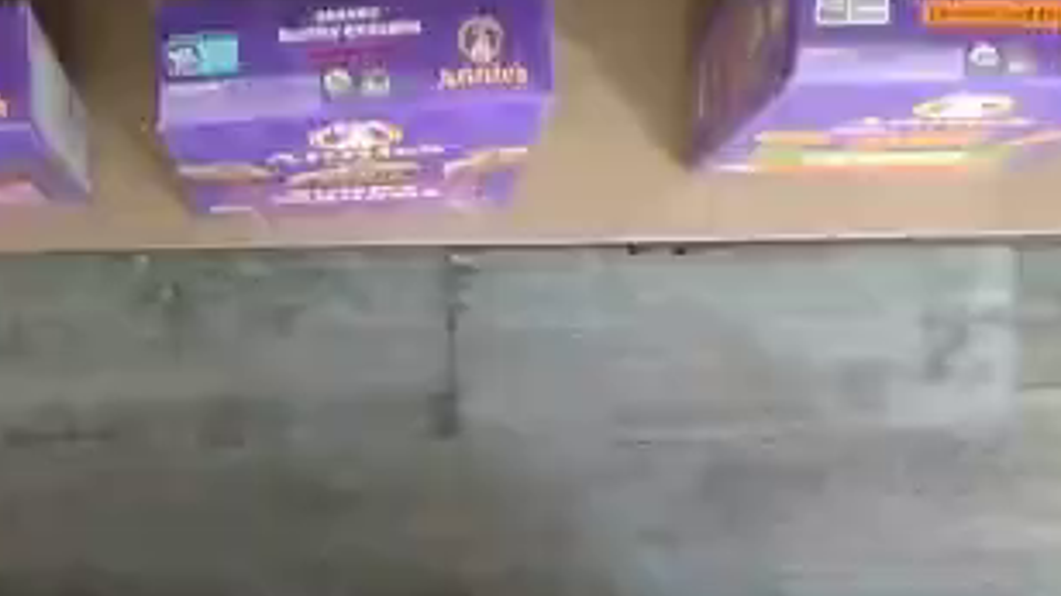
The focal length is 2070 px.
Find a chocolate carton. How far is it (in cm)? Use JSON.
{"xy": [363, 98], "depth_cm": 72.4}
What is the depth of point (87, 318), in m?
1.01
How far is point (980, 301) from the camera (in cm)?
99.4
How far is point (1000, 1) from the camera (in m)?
0.72
